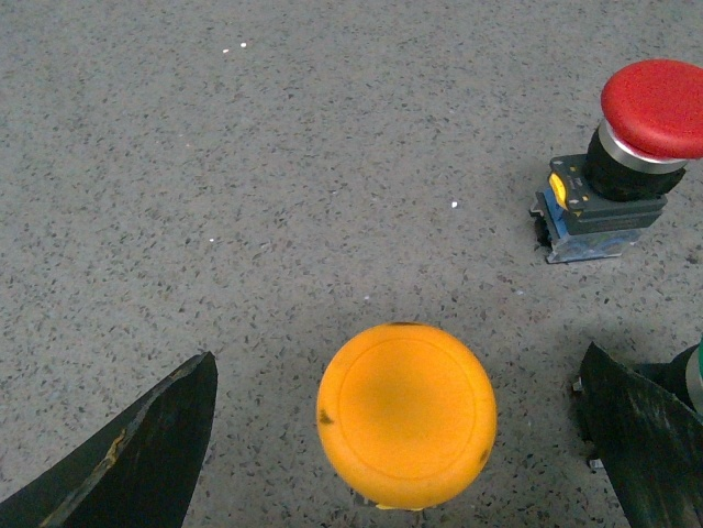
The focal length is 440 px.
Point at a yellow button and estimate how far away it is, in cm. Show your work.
Location: (405, 415)
Edges: (316, 416), (497, 416)
Apparent span = 497 - 316 = 181 px
Real span ≈ 3.7 cm
Depth = focal length × real span / apparent span = 440 × 3.7 / 181 = 9.0 cm
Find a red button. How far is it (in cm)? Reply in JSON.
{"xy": [657, 108], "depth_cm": 12.9}
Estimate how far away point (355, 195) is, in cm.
20.9
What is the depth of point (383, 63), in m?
0.256
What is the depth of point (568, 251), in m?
0.178
